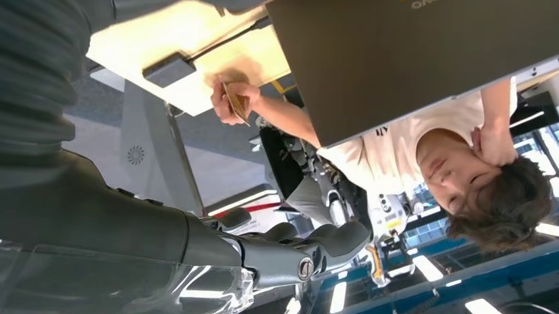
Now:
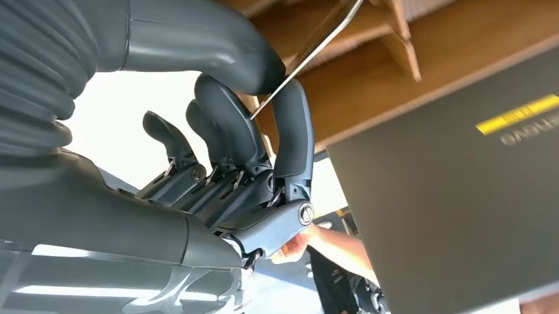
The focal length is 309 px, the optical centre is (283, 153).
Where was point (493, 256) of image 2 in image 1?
[389, 94]
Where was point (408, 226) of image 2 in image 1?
[333, 77]
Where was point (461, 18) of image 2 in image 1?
out of view
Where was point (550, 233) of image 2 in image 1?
[427, 76]
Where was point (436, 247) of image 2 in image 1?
[352, 90]
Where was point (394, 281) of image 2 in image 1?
[320, 116]
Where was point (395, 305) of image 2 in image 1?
[320, 131]
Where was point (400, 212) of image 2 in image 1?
[328, 66]
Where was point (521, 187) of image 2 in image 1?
[417, 43]
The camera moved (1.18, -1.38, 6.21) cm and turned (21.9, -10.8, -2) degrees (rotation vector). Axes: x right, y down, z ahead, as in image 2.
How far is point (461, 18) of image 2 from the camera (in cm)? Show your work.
Match in image 1: out of view, so can't triangulate
Estimated depth: about 19.1 cm
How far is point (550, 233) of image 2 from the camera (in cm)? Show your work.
Match in image 1: (427, 76)
Lens distortion: small
Corrected for the turn = (427, 76) rotated by (-21.9, 10.8, 2) degrees = (503, 201)
Parallax in x = 503 - 550 = -47 px
Pixels from centre = 503 - 283 = 220 px
Depth = (focal length * move right - pixels from centre * move ahead) / parallax = (309 * 1.18 - 220 * 6.21) / (-47) = (364.62 - 1366.2) / (-47) = -1001.58 / (-47) = 21.3 cm
